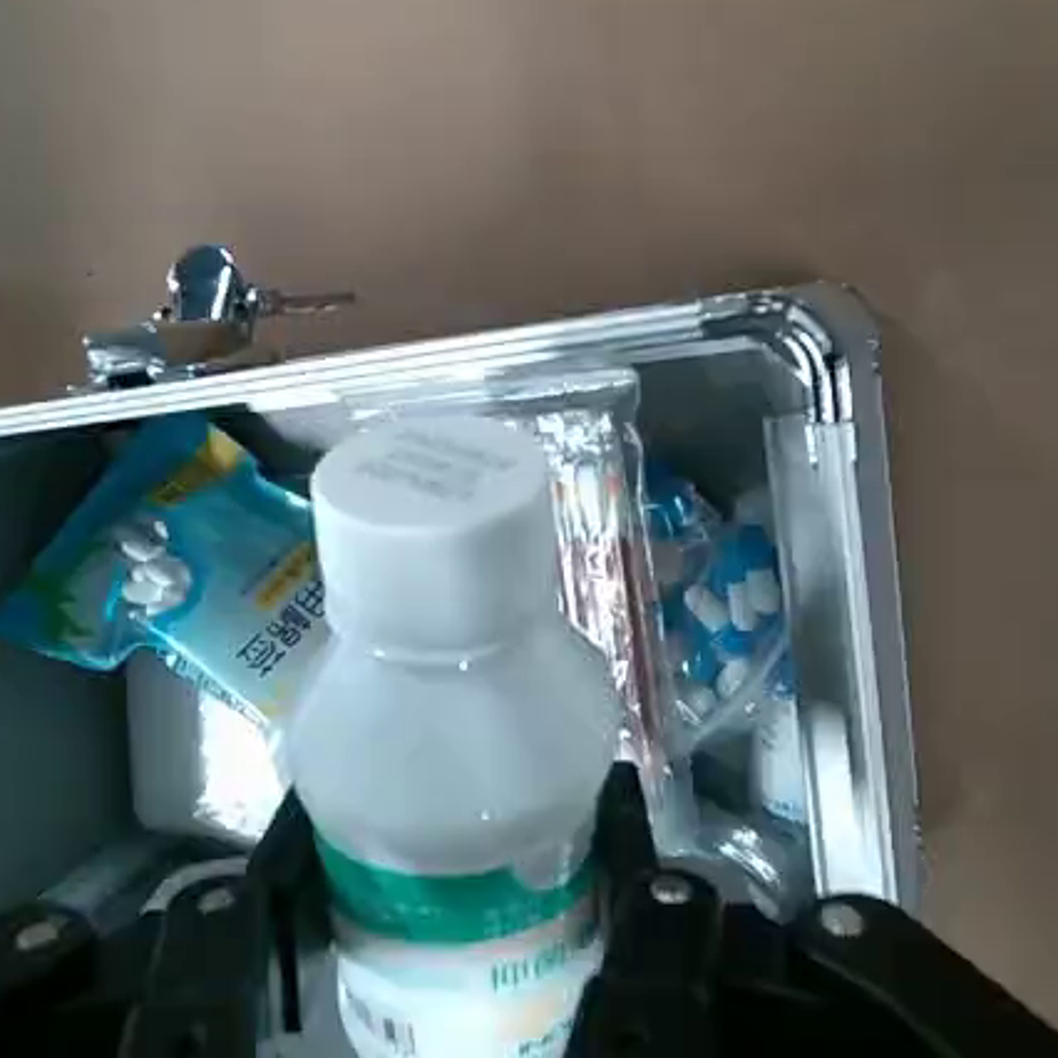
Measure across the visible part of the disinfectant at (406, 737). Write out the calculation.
Physical size ~ 4.0 cm
Edges: (289, 737), (614, 737)
Size in the image = 614 - 289 = 325 px
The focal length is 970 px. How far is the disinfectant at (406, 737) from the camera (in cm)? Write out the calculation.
Depth = focal length * physical size / size in the image = 970 * 4.0 / 325 = 11.9 cm
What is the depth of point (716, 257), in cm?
25.1
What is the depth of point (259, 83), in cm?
29.1
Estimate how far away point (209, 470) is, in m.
0.29
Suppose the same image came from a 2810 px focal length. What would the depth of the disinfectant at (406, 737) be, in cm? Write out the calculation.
Depth = focal length * physical size / size in the image = 2810 * 4.0 / 325 = 34.6 cm
